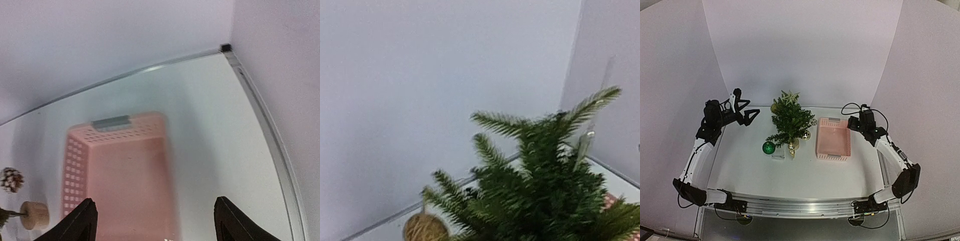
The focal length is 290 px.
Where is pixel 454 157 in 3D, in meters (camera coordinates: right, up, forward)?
(-0.066, -0.093, 0.736)

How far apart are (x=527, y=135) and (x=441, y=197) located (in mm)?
104

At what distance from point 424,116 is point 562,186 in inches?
16.53

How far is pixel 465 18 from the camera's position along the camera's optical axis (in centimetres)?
58.1

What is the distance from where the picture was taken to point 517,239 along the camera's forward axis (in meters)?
0.24

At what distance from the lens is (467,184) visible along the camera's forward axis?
0.78 m

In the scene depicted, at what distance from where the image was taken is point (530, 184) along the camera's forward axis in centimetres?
26.1

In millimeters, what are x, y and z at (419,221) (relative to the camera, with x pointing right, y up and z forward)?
(-65, -104, 292)

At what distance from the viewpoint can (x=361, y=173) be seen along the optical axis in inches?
22.10

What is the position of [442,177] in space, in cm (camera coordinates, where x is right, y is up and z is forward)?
(-4.0, -5.9, 30.4)

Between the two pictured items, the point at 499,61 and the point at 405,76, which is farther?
the point at 499,61

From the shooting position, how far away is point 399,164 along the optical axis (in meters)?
0.62

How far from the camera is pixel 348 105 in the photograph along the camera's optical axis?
48.8 cm

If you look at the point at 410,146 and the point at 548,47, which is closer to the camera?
the point at 410,146

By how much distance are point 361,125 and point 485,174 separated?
13.81 inches

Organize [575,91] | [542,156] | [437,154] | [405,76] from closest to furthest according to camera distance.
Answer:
[542,156], [405,76], [437,154], [575,91]

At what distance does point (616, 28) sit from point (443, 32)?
20.26 inches

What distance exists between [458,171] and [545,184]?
0.53 m

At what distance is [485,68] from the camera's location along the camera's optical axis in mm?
682

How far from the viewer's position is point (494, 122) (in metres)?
0.26

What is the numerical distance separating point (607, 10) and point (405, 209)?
30.48 inches

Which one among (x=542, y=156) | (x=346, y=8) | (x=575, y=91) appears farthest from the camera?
(x=575, y=91)

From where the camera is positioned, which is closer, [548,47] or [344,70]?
[344,70]
